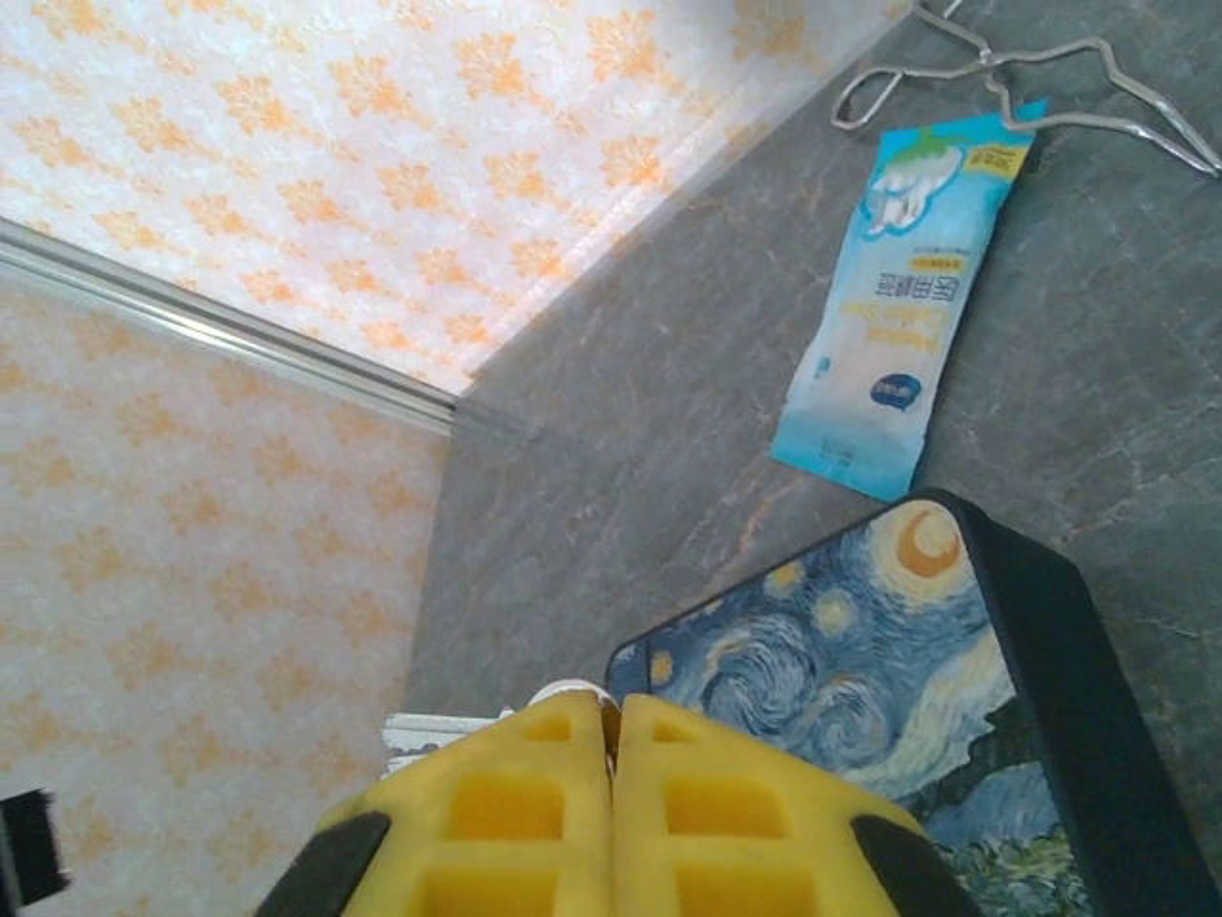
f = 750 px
If this photo were printed as a transparency, would the starry-night tin located at [860, 669] appear on the right or left when viewed face-down?
left
The light-blue packet located at [898, 287] would vanish from the frame earliest under a pan in which direction, right or left?
left
If arms enter from the left and right edges of the photo and the nearer arm always does the grasp, should the left arm take the light-blue packet located at [898, 287]?
no
